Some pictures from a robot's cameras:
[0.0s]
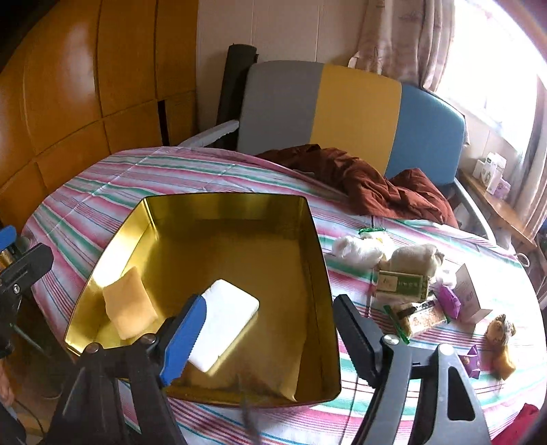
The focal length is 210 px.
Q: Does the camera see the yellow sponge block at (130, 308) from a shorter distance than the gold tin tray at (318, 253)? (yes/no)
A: Yes
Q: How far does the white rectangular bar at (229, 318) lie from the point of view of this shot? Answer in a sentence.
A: I'd say 19.7 cm.
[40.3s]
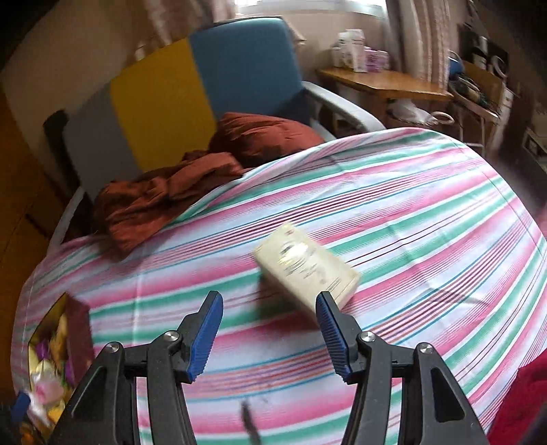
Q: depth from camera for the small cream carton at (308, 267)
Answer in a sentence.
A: It's about 18.2 cm away.
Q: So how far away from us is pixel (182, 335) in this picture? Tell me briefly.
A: Approximately 7.7 cm.
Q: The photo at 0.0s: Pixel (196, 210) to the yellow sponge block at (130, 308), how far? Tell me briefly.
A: About 20.1 cm.
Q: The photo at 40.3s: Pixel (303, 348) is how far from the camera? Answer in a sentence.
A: I'd estimate 18.4 cm.
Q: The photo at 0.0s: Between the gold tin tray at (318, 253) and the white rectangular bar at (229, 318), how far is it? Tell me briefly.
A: Straight line: 12.2 cm.
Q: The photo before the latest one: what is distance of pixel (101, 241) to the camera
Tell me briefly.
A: Roughly 30.2 cm from the viewpoint.
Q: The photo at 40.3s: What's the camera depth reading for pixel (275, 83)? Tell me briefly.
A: Maybe 65.0 cm.
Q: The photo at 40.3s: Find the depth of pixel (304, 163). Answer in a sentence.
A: It's roughly 34.3 cm from the lens.
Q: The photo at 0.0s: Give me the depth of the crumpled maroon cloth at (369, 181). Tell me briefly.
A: Around 37.5 cm.
